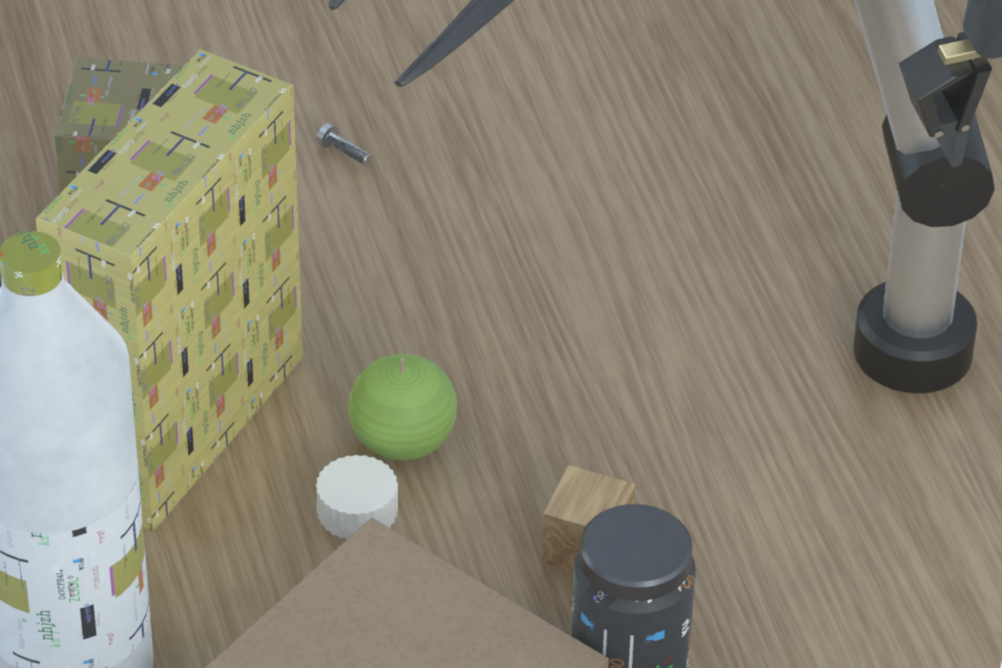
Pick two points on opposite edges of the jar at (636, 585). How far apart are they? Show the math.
Actual size ≈ 6.4 cm
Endpoints: (574, 583), (693, 588)
Size in pixels = √((693 - 574)² + (588 - 583)²) = 119 px
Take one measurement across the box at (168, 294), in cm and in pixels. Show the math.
Actual size ≈ 24.3 cm
Endpoints: (162, 88), (176, 503)
Size in pixels = √((176 - 162)² + (503 - 88)²) = 415 px
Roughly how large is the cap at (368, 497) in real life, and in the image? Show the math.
Actual size ≈ 4.6 cm
Endpoints: (316, 497), (397, 497)
Size in pixels = 397 - 316 = 81 px
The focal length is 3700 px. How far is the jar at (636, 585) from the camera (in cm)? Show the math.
Depth = focal length × actual size / size in pixels = 3700 × 6.4 / 119 = 199.0 cm
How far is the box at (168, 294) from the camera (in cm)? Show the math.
Depth = focal length × actual size / size in pixels = 3700 × 24.3 / 415 = 216.7 cm
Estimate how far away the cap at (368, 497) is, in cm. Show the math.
Depth = focal length × actual size / size in pixels = 3700 × 4.6 / 81 = 210.1 cm
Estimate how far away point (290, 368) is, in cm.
219.2
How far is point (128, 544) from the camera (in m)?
1.932
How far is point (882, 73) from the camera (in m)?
2.035
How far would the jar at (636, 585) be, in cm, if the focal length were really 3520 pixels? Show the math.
Depth = focal length × actual size / size in pixels = 3520 × 6.4 / 119 = 189.3 cm
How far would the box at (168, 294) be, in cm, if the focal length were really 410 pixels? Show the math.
Depth = focal length × actual size / size in pixels = 410 × 24.3 / 415 = 24.0 cm
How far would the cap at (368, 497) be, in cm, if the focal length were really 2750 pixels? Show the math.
Depth = focal length × actual size / size in pixels = 2750 × 4.6 / 81 = 156.2 cm
